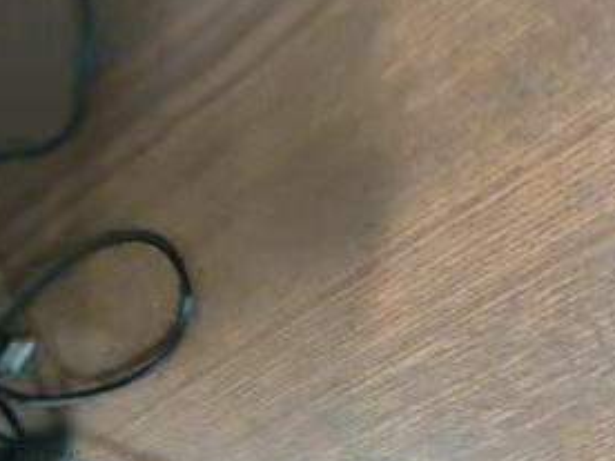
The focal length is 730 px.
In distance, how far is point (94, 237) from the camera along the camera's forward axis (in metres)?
0.271

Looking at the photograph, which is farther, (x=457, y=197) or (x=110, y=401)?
(x=110, y=401)

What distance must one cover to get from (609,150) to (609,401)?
0.243 feet

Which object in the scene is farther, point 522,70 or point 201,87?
point 201,87

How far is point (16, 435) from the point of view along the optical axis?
30.5cm

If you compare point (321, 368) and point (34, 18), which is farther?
point (34, 18)

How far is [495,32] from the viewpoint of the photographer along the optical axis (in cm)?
20.0

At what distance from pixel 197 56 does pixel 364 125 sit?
61mm

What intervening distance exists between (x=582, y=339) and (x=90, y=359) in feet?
0.588

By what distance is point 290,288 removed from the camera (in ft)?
0.791

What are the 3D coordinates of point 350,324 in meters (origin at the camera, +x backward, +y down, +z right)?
(-0.234, 0.030, 0.015)

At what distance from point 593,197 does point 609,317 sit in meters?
0.035

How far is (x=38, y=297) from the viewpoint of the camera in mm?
287

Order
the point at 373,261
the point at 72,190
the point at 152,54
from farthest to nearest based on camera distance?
1. the point at 72,190
2. the point at 152,54
3. the point at 373,261

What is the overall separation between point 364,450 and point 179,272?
0.288ft

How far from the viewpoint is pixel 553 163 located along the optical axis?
19.8 centimetres

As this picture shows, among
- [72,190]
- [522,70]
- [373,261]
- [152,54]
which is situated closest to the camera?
[522,70]

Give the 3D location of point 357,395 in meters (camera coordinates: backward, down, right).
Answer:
(-0.237, 0.054, 0.017)

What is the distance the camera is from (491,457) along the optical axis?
0.723 ft

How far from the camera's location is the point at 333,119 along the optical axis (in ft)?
0.738

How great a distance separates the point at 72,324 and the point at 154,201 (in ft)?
0.203

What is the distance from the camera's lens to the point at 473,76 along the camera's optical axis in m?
0.204

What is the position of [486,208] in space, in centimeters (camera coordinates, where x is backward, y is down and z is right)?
(-20.9, -0.7, 5.3)
